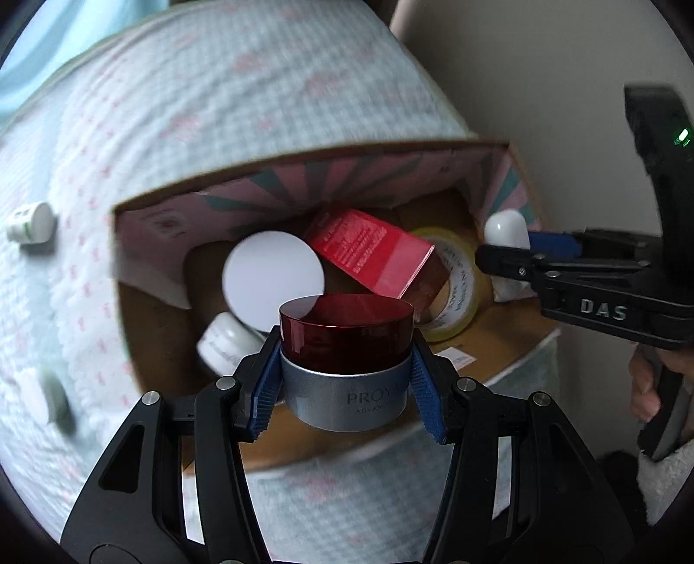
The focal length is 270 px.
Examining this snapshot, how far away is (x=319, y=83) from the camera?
29.4 cm

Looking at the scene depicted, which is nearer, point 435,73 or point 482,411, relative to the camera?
point 482,411

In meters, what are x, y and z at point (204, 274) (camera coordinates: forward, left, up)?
(0.208, 0.125, -0.002)

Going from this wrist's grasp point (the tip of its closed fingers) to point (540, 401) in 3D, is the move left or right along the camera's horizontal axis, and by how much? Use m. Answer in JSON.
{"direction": "right", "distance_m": 0.062}

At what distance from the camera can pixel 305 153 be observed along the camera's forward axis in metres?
0.14

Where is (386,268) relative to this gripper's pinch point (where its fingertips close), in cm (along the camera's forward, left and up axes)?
(3.1, -2.3, 3.7)

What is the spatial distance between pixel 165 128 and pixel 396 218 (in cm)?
31.1

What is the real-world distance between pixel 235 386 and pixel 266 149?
26.7 cm

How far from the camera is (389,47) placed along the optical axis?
0.32 metres

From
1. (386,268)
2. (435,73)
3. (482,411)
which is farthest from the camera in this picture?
(435,73)

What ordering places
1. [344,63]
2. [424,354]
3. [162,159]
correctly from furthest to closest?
[344,63], [162,159], [424,354]

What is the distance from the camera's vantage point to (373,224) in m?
0.17

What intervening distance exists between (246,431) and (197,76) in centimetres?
44.7

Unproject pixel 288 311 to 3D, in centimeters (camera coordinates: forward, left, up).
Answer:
(9.9, 2.3, -1.5)

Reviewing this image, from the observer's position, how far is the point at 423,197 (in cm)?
24.9

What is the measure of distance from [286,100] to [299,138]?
0.233 feet

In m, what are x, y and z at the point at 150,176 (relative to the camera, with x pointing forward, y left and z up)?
(0.228, 0.227, 0.110)

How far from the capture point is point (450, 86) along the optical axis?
17.32 inches

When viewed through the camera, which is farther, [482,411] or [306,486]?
[306,486]

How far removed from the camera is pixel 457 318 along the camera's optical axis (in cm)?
20.6

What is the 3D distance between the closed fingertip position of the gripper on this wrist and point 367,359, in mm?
45

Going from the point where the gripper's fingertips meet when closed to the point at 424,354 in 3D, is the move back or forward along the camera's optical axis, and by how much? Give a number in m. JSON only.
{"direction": "back", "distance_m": 0.035}

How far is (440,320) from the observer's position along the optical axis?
207mm

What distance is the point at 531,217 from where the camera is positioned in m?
0.19

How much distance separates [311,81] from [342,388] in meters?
0.37

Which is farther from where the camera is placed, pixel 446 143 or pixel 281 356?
pixel 446 143

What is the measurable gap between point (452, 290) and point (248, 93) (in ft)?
1.14
